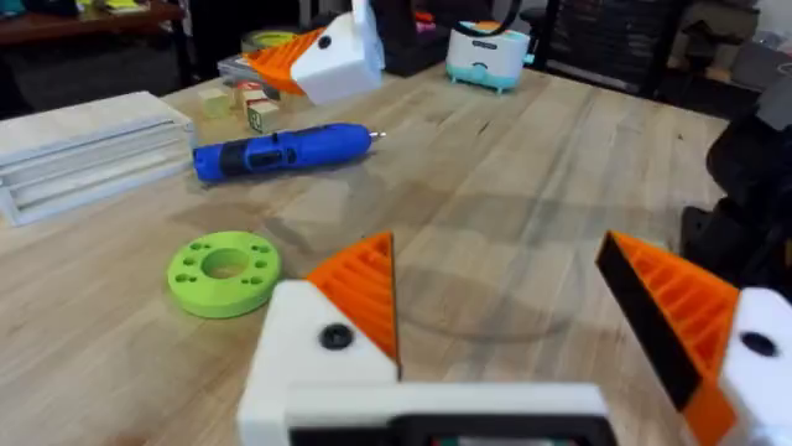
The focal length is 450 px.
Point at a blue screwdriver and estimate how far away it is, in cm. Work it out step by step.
Location: (279, 151)
Opposite edges: (195, 167), (375, 137)
Apparent size = sqrt((375 - 195)^2 + (167 - 137)^2) = 182 px
Real size: about 20.9 cm
Depth = focal length * real size / apparent size = 450 * 20.9 / 182 = 51.7 cm
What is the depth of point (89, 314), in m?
0.341
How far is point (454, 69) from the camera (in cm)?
80.1
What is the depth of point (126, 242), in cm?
40.7
